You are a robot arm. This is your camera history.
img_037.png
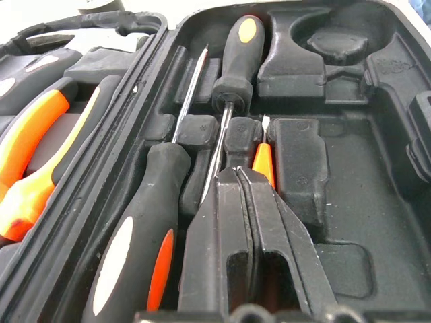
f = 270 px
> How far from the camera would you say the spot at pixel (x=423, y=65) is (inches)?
4.8
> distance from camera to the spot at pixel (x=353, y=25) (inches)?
6.7
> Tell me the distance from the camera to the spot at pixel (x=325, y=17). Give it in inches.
7.0
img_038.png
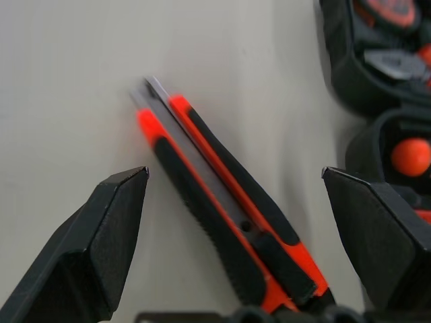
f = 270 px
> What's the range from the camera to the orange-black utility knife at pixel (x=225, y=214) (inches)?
4.8
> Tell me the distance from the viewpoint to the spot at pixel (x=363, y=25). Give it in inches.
7.5
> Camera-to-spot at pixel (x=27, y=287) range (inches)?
2.1
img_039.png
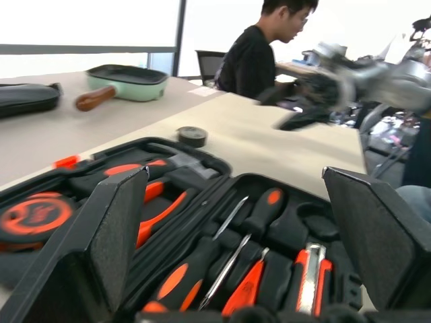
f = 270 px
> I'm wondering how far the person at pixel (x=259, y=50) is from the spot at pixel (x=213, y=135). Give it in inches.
26.6
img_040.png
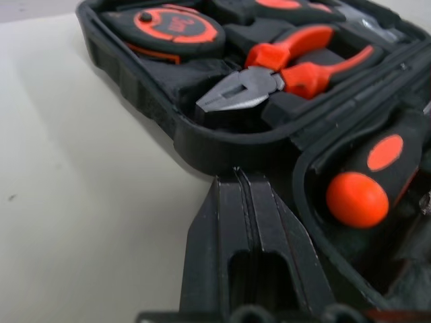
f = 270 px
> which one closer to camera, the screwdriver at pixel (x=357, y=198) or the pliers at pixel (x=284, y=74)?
screwdriver
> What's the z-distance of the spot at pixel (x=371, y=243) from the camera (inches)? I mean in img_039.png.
2.9
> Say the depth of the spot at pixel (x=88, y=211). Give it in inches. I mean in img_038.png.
2.6
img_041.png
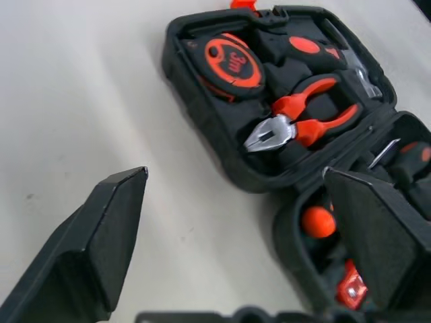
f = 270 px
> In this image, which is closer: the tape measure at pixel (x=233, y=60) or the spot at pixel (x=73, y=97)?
spot at pixel (x=73, y=97)
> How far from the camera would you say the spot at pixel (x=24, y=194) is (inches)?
5.2
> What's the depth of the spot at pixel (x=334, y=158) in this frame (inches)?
7.9
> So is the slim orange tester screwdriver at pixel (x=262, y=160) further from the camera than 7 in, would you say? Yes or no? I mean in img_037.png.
No.
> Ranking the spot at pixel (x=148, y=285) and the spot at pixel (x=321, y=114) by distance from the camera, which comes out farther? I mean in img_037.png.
spot at pixel (x=321, y=114)
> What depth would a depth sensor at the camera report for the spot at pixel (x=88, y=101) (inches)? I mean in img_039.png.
18.3
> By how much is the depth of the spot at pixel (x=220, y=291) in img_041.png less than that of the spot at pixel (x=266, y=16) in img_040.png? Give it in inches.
1.3
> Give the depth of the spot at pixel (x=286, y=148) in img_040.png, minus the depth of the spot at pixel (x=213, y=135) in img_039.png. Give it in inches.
-15.6
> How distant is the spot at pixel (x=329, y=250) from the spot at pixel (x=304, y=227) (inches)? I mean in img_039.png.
1.3
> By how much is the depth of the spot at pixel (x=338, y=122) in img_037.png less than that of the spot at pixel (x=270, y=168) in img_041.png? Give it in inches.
1.8
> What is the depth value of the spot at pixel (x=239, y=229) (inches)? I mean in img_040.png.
2.5
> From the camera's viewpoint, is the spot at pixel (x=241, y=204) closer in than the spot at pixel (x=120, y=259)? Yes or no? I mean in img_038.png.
No.
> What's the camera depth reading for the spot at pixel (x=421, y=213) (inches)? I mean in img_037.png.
3.8
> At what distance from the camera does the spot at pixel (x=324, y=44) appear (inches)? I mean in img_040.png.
6.9
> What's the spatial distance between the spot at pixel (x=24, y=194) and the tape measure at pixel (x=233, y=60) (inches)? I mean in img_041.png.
6.2
